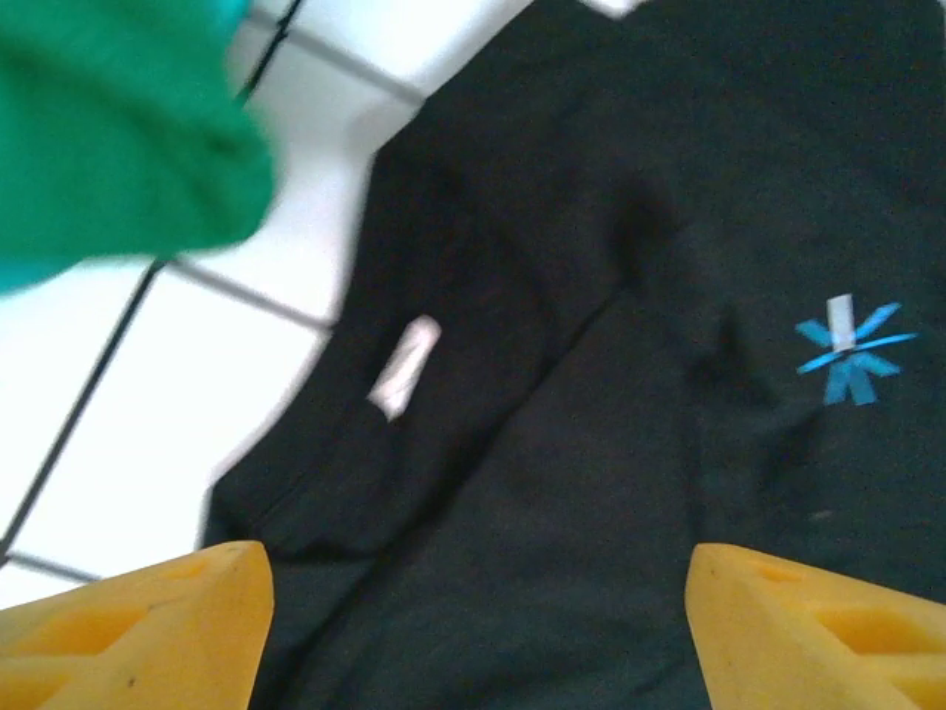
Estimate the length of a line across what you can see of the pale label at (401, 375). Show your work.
Physical span ≈ 3.8 cm
Endpoints: (382, 410), (432, 319)
Span in pixels = √((432 − 382)² + (410 − 319)²) = 104 px
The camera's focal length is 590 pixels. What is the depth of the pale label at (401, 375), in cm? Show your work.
Depth = focal length × physical span / span in pixels = 590 × 3.8 / 104 = 21.6 cm
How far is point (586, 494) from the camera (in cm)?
22.4
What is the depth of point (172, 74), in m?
0.086
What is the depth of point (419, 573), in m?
0.201
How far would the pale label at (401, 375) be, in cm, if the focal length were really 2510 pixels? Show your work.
Depth = focal length × physical span / span in pixels = 2510 × 3.8 / 104 = 91.7 cm
